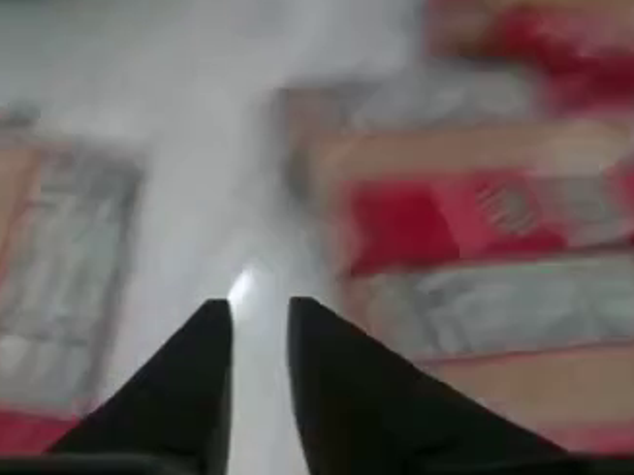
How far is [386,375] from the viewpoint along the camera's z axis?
0.078m

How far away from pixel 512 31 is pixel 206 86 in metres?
0.152

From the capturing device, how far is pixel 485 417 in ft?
0.229

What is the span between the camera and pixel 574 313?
23.5 cm

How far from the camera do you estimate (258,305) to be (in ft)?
0.732

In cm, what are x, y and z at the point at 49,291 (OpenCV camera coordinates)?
(-8.9, 1.8, 19.9)

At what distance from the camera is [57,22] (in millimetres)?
288

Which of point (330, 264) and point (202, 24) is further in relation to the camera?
point (202, 24)

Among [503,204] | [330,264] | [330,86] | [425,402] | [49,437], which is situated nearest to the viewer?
[425,402]

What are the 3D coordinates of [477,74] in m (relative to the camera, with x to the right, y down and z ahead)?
(0.073, -0.077, 0.312)

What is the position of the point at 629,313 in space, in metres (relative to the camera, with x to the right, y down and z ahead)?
(0.106, 0.026, 0.240)

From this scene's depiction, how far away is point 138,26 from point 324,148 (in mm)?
119

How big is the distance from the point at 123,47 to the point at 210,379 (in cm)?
25.1

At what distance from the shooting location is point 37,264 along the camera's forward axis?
20.3cm

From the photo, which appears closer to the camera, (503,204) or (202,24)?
(503,204)

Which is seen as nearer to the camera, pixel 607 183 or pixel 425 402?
pixel 425 402

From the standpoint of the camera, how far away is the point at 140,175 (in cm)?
24.6

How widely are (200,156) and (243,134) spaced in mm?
23

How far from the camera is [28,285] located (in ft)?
0.644

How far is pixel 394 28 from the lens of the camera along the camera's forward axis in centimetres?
33.3

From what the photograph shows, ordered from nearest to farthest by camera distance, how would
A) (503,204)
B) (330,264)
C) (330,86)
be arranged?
(330,264)
(503,204)
(330,86)

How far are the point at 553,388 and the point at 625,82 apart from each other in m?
0.179

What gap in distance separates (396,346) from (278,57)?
0.520ft
